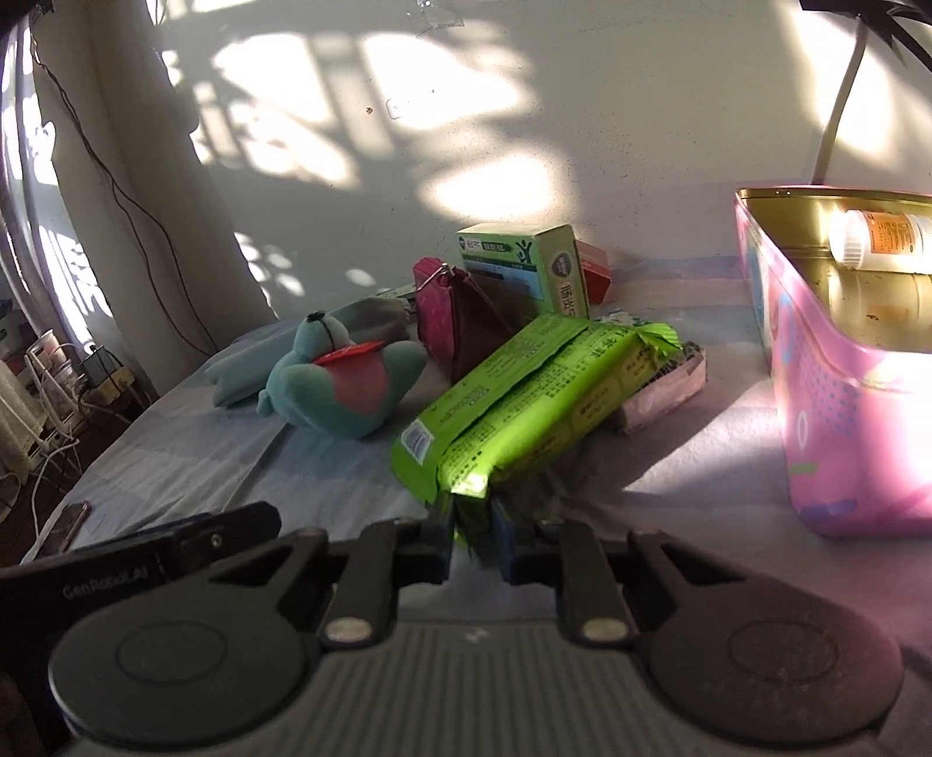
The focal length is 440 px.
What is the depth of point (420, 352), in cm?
26.6
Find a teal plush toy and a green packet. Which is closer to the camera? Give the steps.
Teal plush toy: at (338, 387), depth ≈ 22.7 cm
Green packet: at (561, 374), depth ≈ 15.3 cm
Comparison: 15.3 < 22.7
Answer: green packet
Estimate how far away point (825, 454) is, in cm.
10.3
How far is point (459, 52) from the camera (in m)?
0.32
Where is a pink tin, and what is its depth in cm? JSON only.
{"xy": [846, 338], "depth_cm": 8.6}
